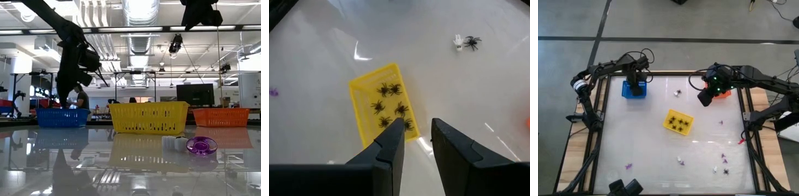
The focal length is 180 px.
range to the black spiders at (401, 109) from gripper tips (millimeters) ... 276
